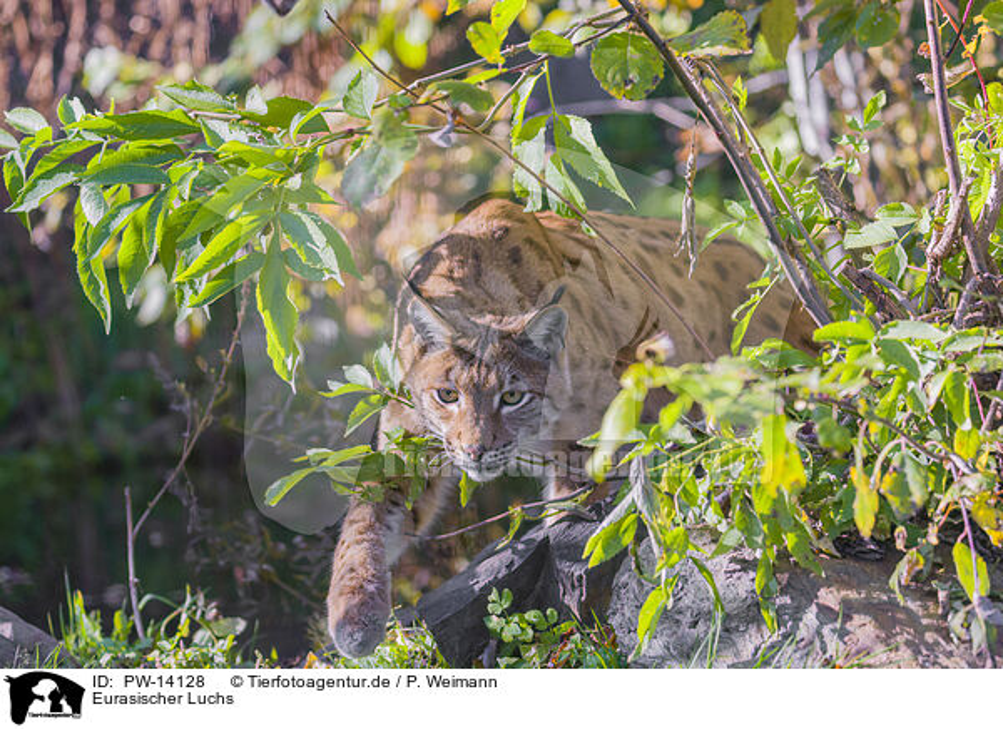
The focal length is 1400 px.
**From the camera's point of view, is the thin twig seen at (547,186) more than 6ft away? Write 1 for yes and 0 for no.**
0

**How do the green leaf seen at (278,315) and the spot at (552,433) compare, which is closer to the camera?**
green leaf seen at (278,315)

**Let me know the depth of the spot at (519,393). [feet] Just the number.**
6.3

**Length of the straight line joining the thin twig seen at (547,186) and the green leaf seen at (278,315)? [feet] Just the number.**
1.0

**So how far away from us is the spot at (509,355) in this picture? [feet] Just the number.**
6.2

